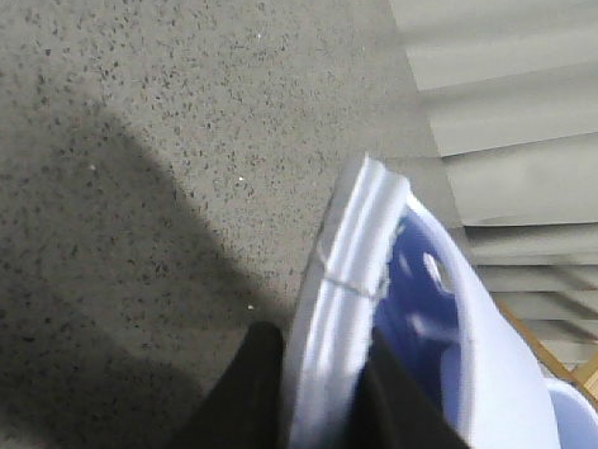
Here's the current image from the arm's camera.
A string stretched from the surface at (x=280, y=8) to the surface at (x=426, y=259) would measure 24.5 cm.
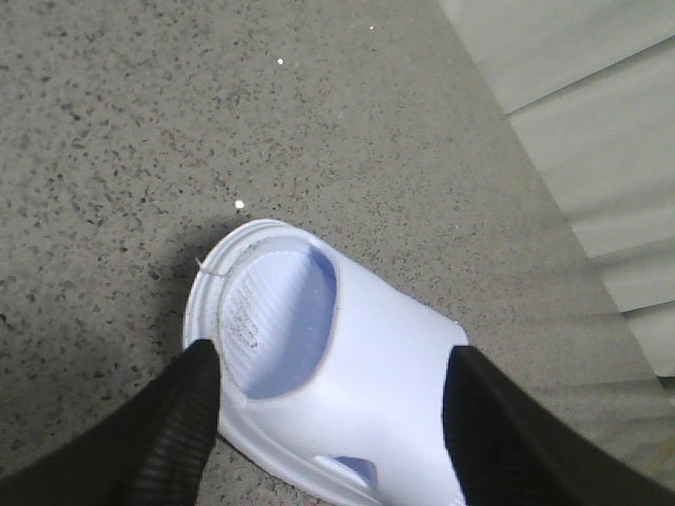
A string stretched from the surface at (x=258, y=352) to the surface at (x=638, y=151) would measure 55.9 cm.
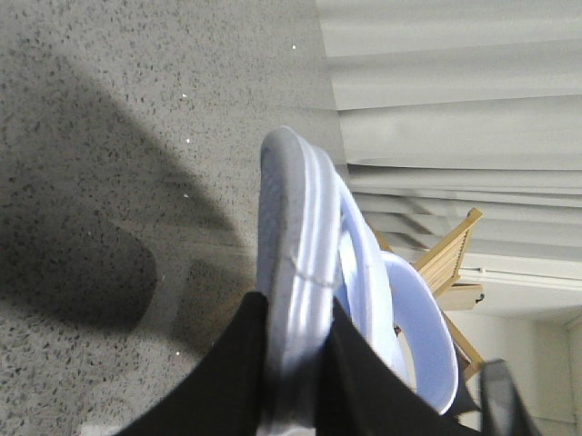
A string stretched from the surface at (x=331, y=228) to the surface at (x=70, y=299) would measure 14.6 cm.
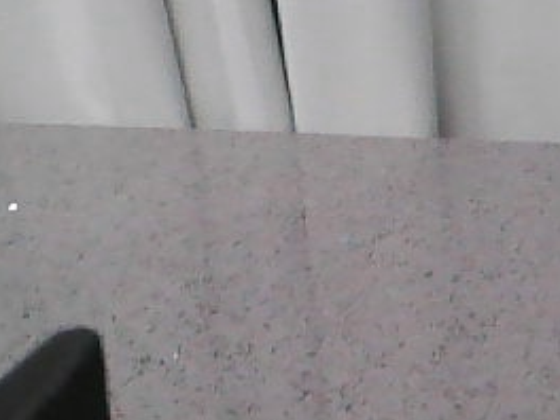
A string stretched from the surface at (x=476, y=342) to the surface at (x=327, y=359) would measure 6.3 cm.
